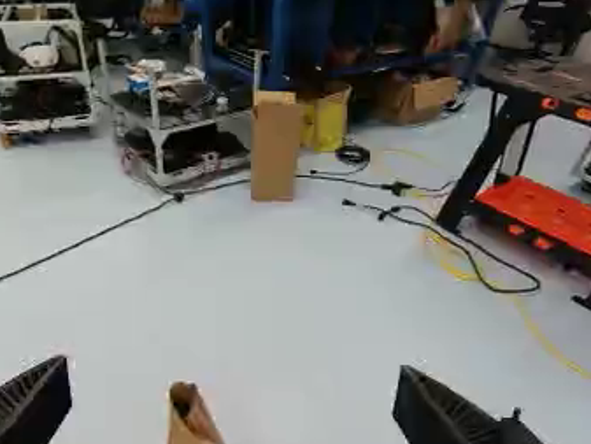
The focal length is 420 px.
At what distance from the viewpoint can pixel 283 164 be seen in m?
1.911

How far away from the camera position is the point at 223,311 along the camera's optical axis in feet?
4.439

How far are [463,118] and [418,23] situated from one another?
0.718 m

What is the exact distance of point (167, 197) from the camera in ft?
6.274

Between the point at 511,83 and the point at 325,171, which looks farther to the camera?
the point at 325,171

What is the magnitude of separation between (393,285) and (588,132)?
2.284m

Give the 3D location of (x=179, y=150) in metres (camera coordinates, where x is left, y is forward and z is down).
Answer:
(0.559, 2.002, -0.338)

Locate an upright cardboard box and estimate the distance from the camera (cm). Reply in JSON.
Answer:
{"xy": [276, 153], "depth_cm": 188.4}

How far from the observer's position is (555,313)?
1556 mm

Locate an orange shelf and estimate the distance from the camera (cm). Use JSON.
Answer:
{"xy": [558, 218], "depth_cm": 180.4}

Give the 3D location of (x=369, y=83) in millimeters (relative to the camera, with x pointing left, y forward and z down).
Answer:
(-439, 2907, -859)

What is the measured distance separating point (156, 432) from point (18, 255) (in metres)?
0.951

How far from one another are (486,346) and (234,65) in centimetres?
169.9

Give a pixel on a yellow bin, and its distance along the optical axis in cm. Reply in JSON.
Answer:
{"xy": [325, 120], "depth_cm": 239.5}

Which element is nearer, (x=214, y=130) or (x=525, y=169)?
(x=214, y=130)

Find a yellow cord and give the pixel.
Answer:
[553,350]

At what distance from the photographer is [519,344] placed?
140.2 cm

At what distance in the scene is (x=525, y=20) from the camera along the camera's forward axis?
14.431 feet

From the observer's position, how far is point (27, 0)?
3430 millimetres

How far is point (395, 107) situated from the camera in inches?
113.89
